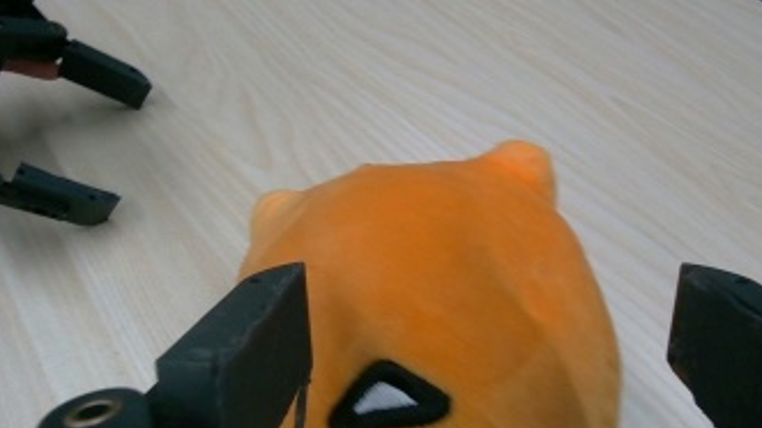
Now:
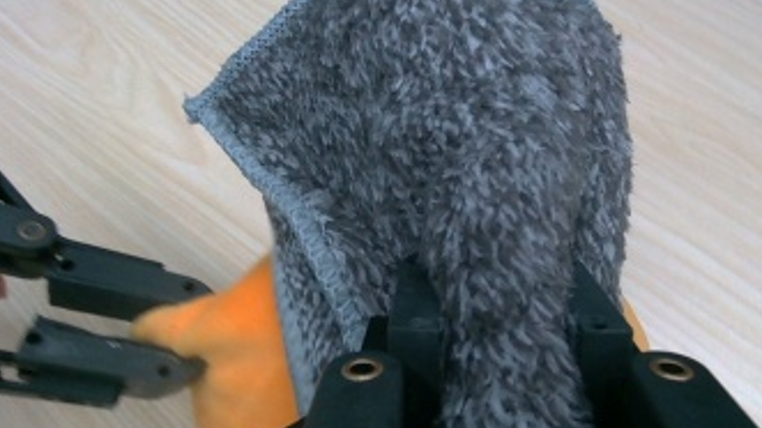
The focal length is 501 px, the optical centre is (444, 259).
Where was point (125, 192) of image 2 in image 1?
[198, 187]
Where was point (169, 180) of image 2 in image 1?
[236, 181]
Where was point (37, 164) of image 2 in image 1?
[132, 156]
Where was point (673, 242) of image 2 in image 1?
hidden
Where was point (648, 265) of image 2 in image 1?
hidden
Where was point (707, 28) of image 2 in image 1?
out of view
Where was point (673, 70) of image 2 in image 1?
[744, 120]
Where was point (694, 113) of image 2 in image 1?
[761, 167]
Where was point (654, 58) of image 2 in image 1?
[726, 107]
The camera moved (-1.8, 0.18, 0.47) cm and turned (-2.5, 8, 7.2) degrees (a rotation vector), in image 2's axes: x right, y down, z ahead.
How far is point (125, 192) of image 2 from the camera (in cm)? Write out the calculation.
Match in image 1: (198, 187)
Lens distortion: small
Without the rotation = (198, 187) rotated by (2.5, -8, -7.2) degrees = (93, 196)
Parallax in x = 93 − 125 = -32 px
Pixels from centre = 93 − 444 = -351 px
Depth = (focal length × move right − pixels from centre × move ahead) ÷ parallax = (501 × (-1.8) − (-351) × 0.47) ÷ (-32) = (-901.8 − (-164.97)) ÷ (-32) = -736.83 ÷ (-32) = 23.0 cm
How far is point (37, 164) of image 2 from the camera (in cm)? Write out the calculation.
Match in image 1: (132, 156)
Lens distortion: small
Without the rotation = (132, 156) rotated by (2.5, -8, -7.2) degrees = (8, 170)
Parallax in x = 8 − 37 = -29 px
Pixels from centre = 8 − 444 = -436 px
Depth = (focal length × move right − pixels from centre × move ahead) ÷ parallax = (501 × (-1.8) − (-436) × 0.47) ÷ (-29) = (-901.8 − (-204.92)) ÷ (-29) = -696.88 ÷ (-29) = 24.0 cm
